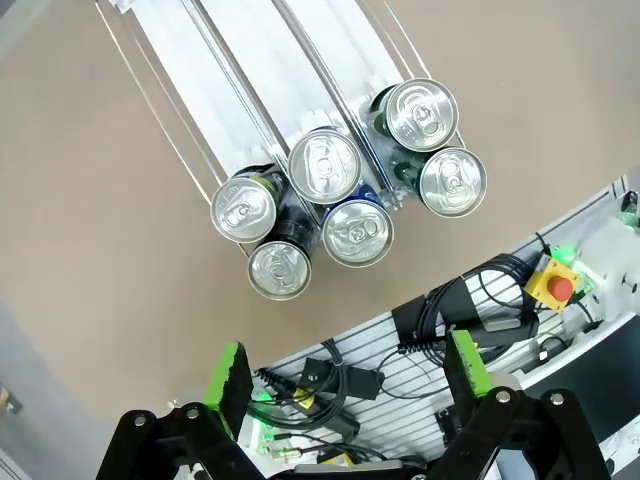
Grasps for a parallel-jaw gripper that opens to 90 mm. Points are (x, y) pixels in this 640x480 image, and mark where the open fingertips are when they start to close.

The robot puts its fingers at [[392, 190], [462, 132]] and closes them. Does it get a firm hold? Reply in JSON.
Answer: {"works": true}

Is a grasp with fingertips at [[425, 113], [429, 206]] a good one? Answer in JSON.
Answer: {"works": false, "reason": "too_narrow"}

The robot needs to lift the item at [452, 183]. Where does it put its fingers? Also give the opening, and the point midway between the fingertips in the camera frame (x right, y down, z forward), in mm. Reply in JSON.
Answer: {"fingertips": [[372, 145], [479, 152]], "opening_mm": 88, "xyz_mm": [85, -74, 267]}

